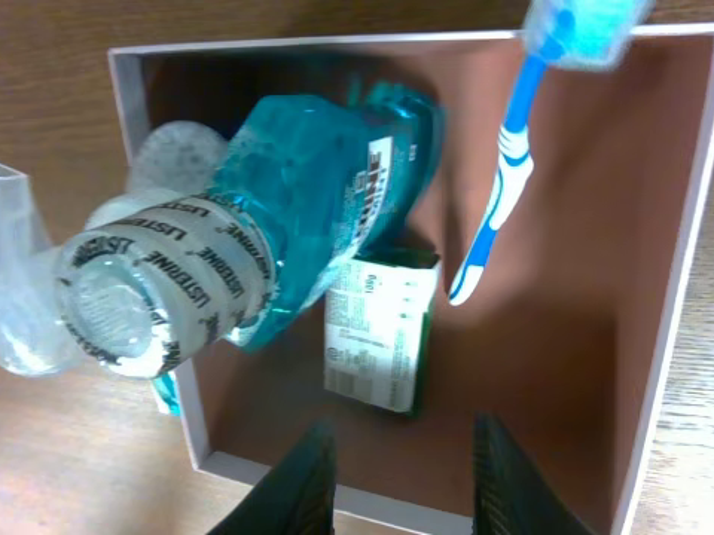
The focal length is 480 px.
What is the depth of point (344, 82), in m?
0.23
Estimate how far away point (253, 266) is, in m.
0.11
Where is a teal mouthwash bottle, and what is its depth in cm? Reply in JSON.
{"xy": [207, 268], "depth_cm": 9.5}
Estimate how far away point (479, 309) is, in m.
0.26
